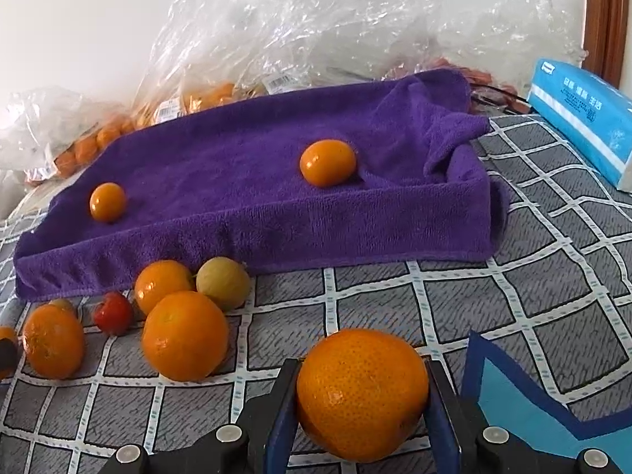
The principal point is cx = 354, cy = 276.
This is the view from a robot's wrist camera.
Prompt: Using the camera axes x right, y up, z forward, what are the x, y, z coordinates of the blue tissue pack in cm?
Response: (18.8, 12.3, 20.1)

